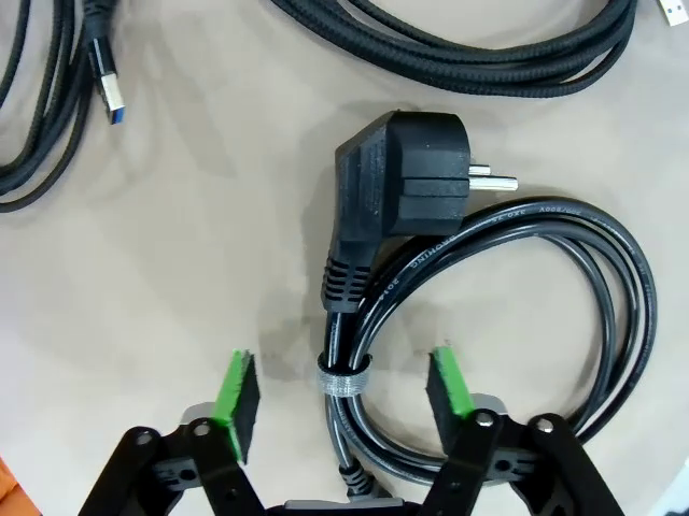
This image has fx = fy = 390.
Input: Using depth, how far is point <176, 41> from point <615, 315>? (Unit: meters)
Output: around 0.215 meters
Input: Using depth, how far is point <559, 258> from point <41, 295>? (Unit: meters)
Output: around 0.234 meters
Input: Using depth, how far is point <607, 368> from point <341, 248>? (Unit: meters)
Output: around 0.142 meters
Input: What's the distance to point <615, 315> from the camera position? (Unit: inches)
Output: around 5.9 inches
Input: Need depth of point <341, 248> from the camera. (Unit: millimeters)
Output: around 117 millimeters
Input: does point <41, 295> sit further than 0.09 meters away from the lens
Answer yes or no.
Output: yes
